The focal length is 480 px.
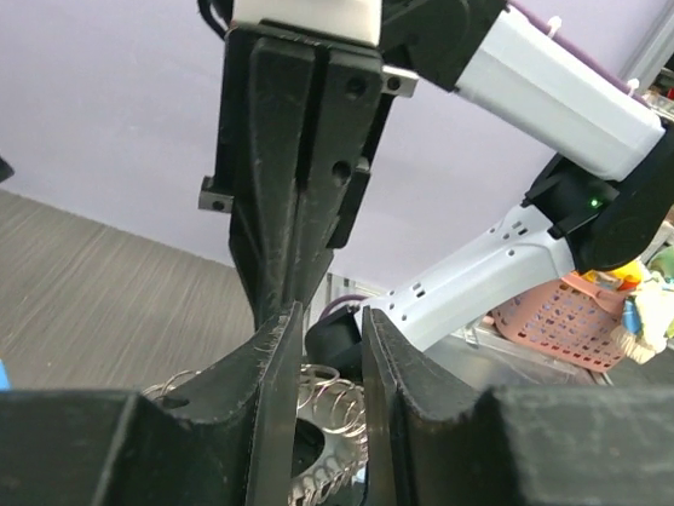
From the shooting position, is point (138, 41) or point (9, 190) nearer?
point (138, 41)

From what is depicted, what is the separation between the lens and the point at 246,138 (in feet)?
0.65

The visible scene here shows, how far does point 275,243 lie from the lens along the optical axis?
0.621 feet

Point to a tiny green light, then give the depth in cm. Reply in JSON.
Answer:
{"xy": [593, 201], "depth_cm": 38.1}

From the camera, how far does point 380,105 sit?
0.22 metres

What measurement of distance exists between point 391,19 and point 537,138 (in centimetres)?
15.5

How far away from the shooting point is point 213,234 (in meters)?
0.76

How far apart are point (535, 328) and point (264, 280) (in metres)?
0.72

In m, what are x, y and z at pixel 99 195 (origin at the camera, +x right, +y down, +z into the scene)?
(-0.363, -0.088, 0.723)

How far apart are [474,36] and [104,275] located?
51.8 centimetres

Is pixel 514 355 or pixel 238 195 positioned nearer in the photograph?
pixel 238 195

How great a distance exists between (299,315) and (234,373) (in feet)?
0.15

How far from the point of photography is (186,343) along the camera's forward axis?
0.56 m

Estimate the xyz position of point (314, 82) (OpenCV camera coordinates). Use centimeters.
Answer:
(-0.9, -6.5, 18.1)

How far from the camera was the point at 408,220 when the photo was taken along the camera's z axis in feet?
2.44

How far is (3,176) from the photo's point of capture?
50.6cm

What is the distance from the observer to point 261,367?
0.09 m

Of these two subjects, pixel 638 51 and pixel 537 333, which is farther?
pixel 537 333
